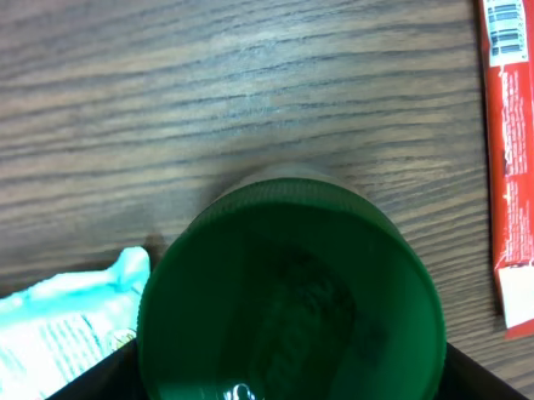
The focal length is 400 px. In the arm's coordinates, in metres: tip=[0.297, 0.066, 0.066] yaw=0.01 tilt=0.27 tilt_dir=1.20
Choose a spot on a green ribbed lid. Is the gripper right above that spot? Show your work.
Green ribbed lid: at (291, 338)
Where the gripper would land: (294, 361)
Gap right in the picture ≈ -0.002 m
Gap up in the picture ≈ 0.012 m
Picture right, in the arm's axes = (cos(yaw), sin(yaw)) = (cos(0.01), sin(0.01)) = (1.000, 0.010)
Picture up, in the arm's axes = (-sin(yaw), cos(yaw)) = (-0.010, 1.000)
Move = gap right × picture right + gap up × picture up = -0.002 × (1.000, 0.010) + 0.012 × (-0.010, 1.000) = (-0.002, 0.012) m
Target = tip + move = (0.297, 0.066) + (-0.002, 0.012) = (0.295, 0.078) m
Distance to move = √((-0.002)² + 0.012²) = 0.012 m
Lined up (within 0.02 m)? 0.012 < 0.02, so yes
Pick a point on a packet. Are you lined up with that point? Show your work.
Packet: at (529, 205)
Where the gripper would land: (294, 361)
Gap right in the picture ≈ 0.101 m
Gap up in the picture ≈ 0.028 m
Picture right, in the arm's axes = (cos(yaw), sin(yaw)) = (cos(0.01), sin(0.01)) = (1.000, 0.010)
Picture up, in the arm's axes = (-sin(yaw), cos(yaw)) = (-0.010, 1.000)
Move = gap right × picture right + gap up × picture up = 0.101 × (1.000, 0.010) + 0.028 × (-0.010, 1.000) = (0.101, 0.029) m
Target = tip + move = (0.297, 0.066) + (0.101, 0.029) = (0.398, 0.095) m
Distance to move = √(0.101² + 0.029²) = 0.105 m
Lined up (within 0.02 m)? 0.105 ≥ 0.02, so no
